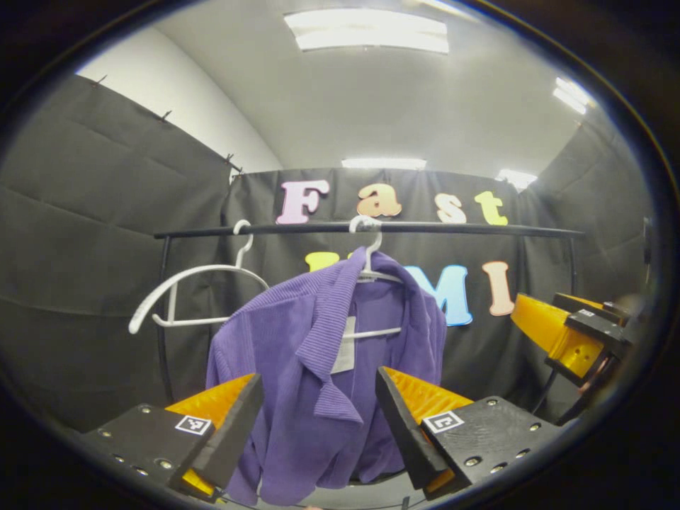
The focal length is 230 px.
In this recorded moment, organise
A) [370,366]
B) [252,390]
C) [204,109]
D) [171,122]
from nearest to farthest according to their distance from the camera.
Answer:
1. [252,390]
2. [370,366]
3. [171,122]
4. [204,109]

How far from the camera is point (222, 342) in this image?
195 mm

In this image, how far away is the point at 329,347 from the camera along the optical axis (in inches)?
8.55

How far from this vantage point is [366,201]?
111.8 cm

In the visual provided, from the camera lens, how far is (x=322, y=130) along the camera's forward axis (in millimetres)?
2317

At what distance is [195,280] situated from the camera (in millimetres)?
912

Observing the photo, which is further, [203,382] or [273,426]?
[203,382]

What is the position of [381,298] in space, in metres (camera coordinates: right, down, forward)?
(0.065, 0.076, 0.340)

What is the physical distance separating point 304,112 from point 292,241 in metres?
1.898

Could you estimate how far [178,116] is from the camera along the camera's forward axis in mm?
942

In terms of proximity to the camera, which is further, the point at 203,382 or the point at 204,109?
the point at 204,109

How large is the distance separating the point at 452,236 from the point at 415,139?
6.810ft

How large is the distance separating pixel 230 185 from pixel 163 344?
118.7 cm

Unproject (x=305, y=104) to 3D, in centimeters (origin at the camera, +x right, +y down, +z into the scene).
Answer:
(-29.2, -177.7, 184.0)

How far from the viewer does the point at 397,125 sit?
84.70 inches

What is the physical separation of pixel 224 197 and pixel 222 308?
2.476 ft

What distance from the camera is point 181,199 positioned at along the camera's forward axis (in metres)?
0.897

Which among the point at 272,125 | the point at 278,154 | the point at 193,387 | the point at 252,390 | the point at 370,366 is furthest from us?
the point at 278,154

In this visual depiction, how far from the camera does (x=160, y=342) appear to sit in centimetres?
37.3

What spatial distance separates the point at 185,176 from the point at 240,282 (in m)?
0.715

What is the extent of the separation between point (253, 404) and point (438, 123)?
2.817 meters

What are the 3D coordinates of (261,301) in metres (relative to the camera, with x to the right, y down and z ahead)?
(-0.086, 0.058, 0.232)

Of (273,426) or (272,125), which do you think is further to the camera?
(272,125)
